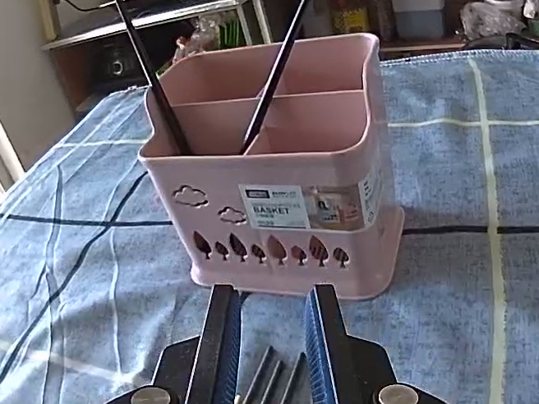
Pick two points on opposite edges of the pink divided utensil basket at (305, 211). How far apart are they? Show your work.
Physical size ~ 17.0 cm
Opposite edges: (251, 47), (287, 293)
Apparent size = sqrt((287 - 251)**2 + (293 - 47)**2) = 249 px
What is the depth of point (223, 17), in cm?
138.0
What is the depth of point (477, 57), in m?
0.547
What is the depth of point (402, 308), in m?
0.292
